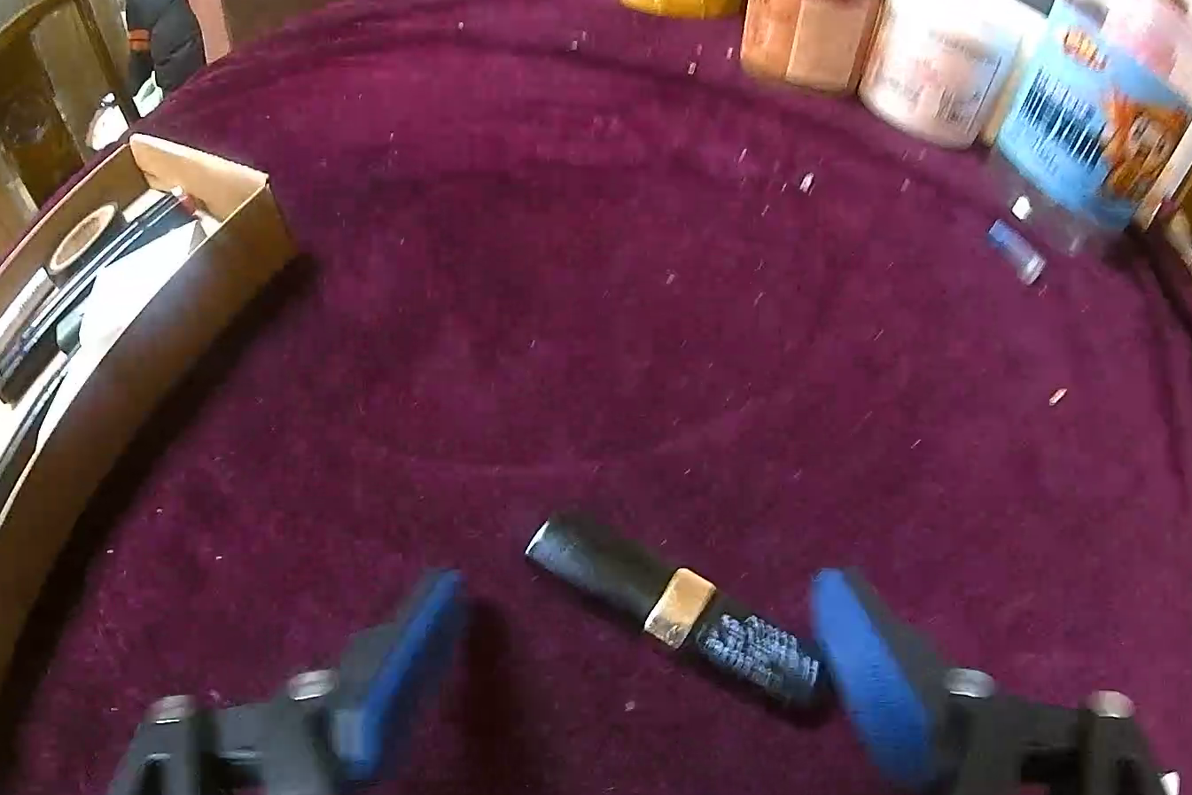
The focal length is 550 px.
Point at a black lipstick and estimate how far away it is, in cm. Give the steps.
Position in the image: (673, 605)
Edges: (665, 645), (704, 578)
Apparent size = √((704 - 665)² + (645 - 578)²) = 78 px
Actual size ≈ 1.7 cm
Depth = focal length × actual size / apparent size = 550 × 1.7 / 78 = 12.0 cm
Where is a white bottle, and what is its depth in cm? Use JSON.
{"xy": [944, 45], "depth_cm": 21.3}
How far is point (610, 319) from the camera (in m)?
0.171
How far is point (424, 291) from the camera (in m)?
0.173
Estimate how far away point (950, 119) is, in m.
0.246
